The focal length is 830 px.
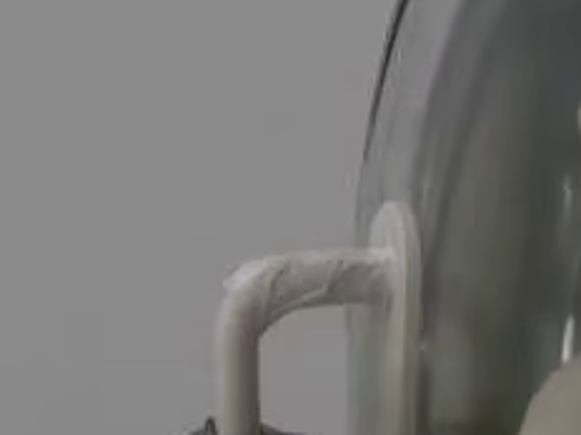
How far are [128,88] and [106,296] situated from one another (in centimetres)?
12.8

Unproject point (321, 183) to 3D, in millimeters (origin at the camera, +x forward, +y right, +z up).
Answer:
(511, 17, 20)

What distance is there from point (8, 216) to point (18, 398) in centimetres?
11.0

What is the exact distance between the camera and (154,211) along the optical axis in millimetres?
494

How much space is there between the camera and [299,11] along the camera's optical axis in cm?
52.6

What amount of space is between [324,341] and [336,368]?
0.019 metres

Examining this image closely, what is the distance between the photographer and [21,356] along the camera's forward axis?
18.63 inches

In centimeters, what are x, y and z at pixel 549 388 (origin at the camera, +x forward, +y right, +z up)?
(27.2, 8.1, -5.5)

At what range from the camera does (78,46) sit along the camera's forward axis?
503 mm

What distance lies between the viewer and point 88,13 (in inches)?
19.95

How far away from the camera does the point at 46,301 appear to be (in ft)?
1.570

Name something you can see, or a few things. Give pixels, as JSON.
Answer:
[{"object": "glass cover", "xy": [447, 143]}]

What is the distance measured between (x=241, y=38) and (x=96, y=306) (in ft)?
0.617

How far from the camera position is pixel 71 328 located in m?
0.478

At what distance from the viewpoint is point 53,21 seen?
0.503 meters
